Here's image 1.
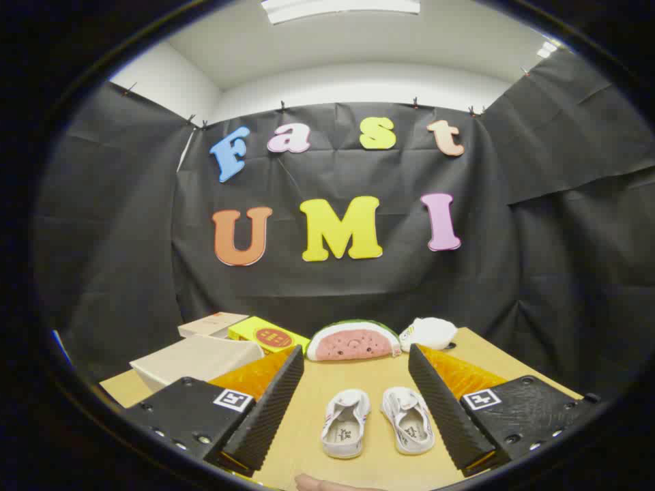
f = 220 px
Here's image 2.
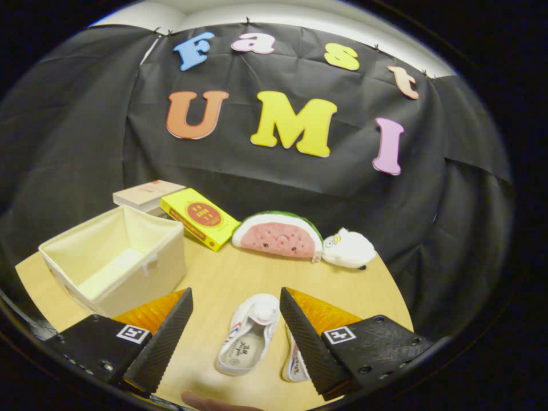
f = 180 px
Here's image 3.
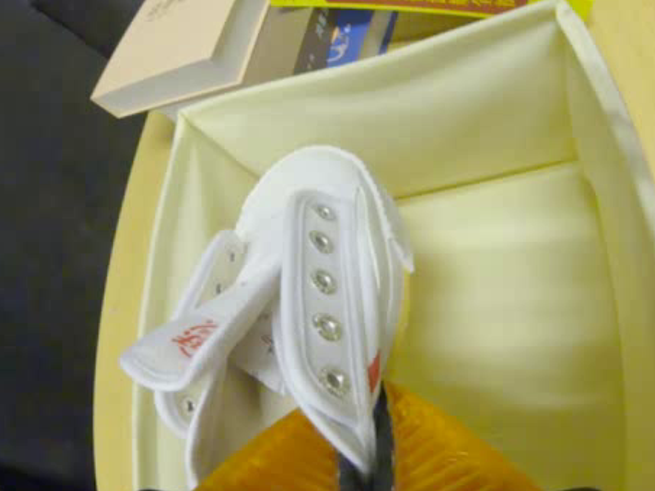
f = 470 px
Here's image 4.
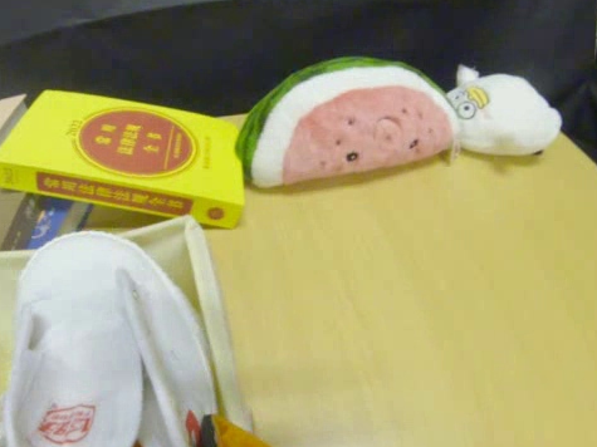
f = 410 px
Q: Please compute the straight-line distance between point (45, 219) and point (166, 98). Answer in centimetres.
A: 37.2 centimetres.
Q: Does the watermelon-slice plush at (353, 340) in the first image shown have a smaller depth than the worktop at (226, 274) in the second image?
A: No.
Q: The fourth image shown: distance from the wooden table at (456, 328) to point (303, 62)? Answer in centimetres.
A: 54.3 centimetres.
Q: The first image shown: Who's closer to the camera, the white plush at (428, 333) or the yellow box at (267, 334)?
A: The white plush.
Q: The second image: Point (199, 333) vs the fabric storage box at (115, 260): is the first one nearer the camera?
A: Yes.
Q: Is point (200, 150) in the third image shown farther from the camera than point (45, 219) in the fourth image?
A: No.
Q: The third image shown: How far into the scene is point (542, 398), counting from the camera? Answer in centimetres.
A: 22.0 centimetres.
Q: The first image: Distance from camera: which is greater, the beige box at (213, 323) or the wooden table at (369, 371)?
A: The beige box.
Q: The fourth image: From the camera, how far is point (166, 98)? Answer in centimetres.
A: 62.6 centimetres.
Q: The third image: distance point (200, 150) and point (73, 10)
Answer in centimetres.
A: 73.3 centimetres.
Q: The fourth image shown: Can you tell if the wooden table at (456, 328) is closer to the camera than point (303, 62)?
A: Yes.
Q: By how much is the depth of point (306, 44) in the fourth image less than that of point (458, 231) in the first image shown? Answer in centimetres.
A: 21.3 centimetres.
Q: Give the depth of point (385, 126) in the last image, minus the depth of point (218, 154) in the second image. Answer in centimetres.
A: -34.0 centimetres.
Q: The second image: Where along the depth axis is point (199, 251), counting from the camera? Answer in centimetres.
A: 48.8 centimetres.
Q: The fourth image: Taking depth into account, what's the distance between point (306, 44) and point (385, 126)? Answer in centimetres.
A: 30.5 centimetres.
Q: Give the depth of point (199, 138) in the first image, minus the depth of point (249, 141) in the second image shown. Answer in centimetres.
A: 42.8 centimetres.
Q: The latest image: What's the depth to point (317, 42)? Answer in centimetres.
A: 63.3 centimetres.
